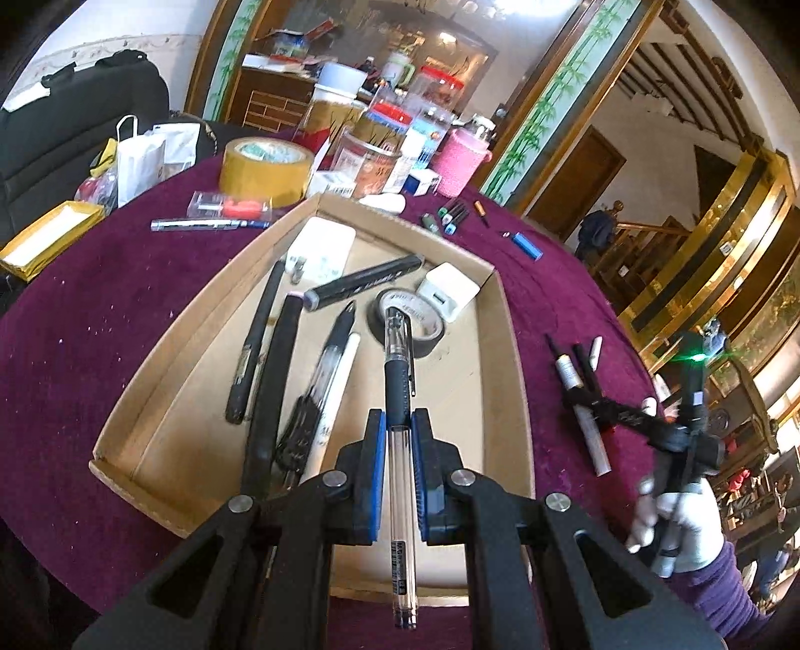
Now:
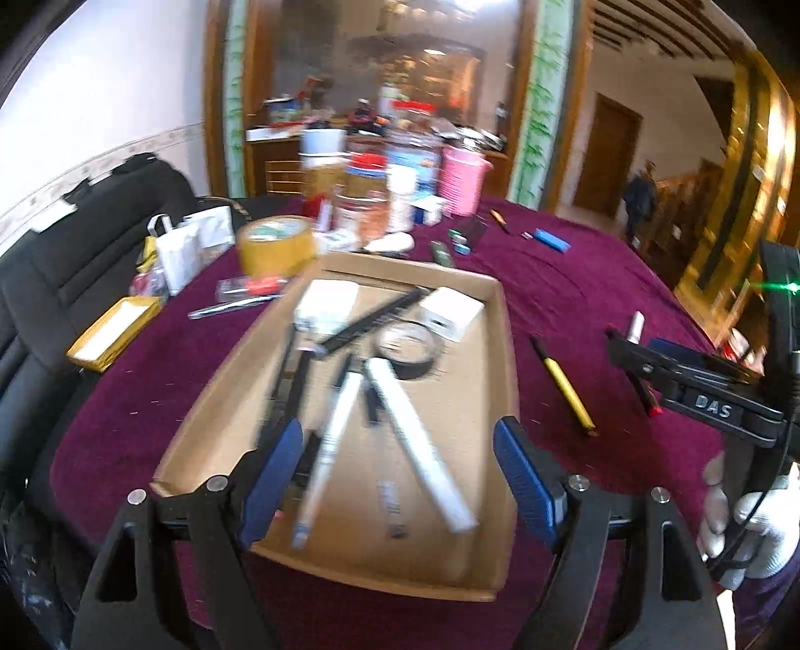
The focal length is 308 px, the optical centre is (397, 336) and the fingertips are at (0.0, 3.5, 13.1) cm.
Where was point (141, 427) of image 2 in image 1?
[70, 360]
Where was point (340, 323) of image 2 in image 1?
[335, 273]
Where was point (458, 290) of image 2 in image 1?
[458, 269]
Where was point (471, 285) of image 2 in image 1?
[469, 267]
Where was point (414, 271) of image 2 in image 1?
[416, 237]
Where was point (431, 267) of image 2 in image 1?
[433, 238]
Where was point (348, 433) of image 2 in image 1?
[345, 405]
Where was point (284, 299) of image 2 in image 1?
[272, 229]
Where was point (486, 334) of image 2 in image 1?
[476, 320]
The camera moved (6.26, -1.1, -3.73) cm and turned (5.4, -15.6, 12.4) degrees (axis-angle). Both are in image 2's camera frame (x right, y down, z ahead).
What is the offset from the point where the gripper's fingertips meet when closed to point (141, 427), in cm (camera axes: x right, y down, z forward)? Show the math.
In image 1: (70, 360)
Lens distortion: too large to triangulate
Depth ~ 18.7 cm
Right of the camera ~ -22.0 cm
Down from the camera ~ 7.8 cm
Offset = (right, down, depth) - fingertips = (-22.0, 7.8, 18.7) - (0.0, 3.5, 13.1) = (-22.0, 4.3, 5.6) cm
Between the fingers? no
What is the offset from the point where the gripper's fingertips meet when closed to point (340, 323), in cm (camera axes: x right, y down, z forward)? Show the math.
In image 1: (335, 273)
Lens distortion: small
Without the rotation = (335, 273) rotated by (-5.4, 15.6, -12.4) degrees = (411, 309)
Parallax in x = 411 - 340 = 71 px
Pixels from centre = 411 - 397 = 14 px
Depth = (focal length * move right - pixels from centre * move ahead) / parallax = (308 * 6.26 - 14 * (-3.73)) / 71 = (1928.08 - (-52.22)) / 71 = 1980.3 / 71 = 27.9 cm
Right of the camera = (x - centre x) * depth / focal length = (340 - 397) * 27.9 / 308 = -5.2 cm
Down from the camera = (y - centre y) * depth / focal length = (323 - 336) * 27.9 / 308 = -1.2 cm
Offset = (right, down, depth) - fingertips = (-5.2, -1.2, 27.9) - (0.0, 3.5, 13.1) = (-5.2, -4.7, 14.8) cm
Between the fingers? no
